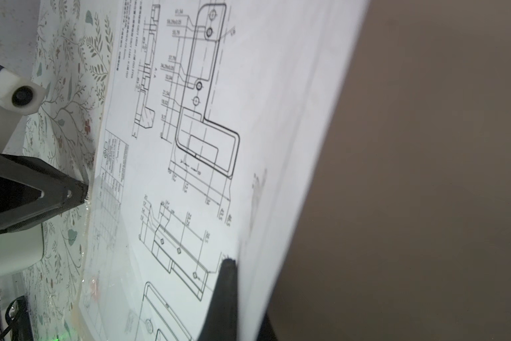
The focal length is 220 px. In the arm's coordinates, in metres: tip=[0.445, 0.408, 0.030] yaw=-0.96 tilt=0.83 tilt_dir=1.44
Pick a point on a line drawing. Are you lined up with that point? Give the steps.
Line drawing: at (145, 114)
Going straight down, the gripper lands at: (236, 270)
Gap right in the image ≈ -0.074 m
Gap up in the image ≈ 0.072 m
Image right, in the arm's axes = (cos(yaw), sin(yaw)) = (cos(-0.96), sin(-0.96)) = (0.574, -0.819)
Image up, in the arm's axes = (-sin(yaw), cos(yaw)) = (0.819, 0.574)
Move = gap right × image right + gap up × image up = -0.074 × (0.574, -0.819) + 0.072 × (0.819, 0.574) = (0.016, 0.102) m
Target = tip + move = (0.445, 0.408) + (0.016, 0.102) = (0.461, 0.510) m
Distance to move = √(0.016² + 0.102²) = 0.103 m
Lined up (within 0.02 m)? 0.103 ≥ 0.02, so no
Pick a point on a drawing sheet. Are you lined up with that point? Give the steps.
Drawing sheet: at (236, 30)
Going straight down, the gripper lands at: (236, 270)
Gap right in the image ≈ 0.003 m
Gap up in the image ≈ 0.095 m
Image right, in the arm's axes = (cos(yaw), sin(yaw)) = (cos(-0.96), sin(-0.96)) = (0.574, -0.819)
Image up, in the arm's axes = (-sin(yaw), cos(yaw)) = (0.819, 0.574)
Move = gap right × image right + gap up × image up = 0.003 × (0.574, -0.819) + 0.095 × (0.819, 0.574) = (0.080, 0.052) m
Target = tip + move = (0.445, 0.408) + (0.080, 0.052) = (0.525, 0.460) m
Distance to move = √(0.080² + 0.052²) = 0.095 m
Lined up (within 0.02 m)? 0.095 ≥ 0.02, so no
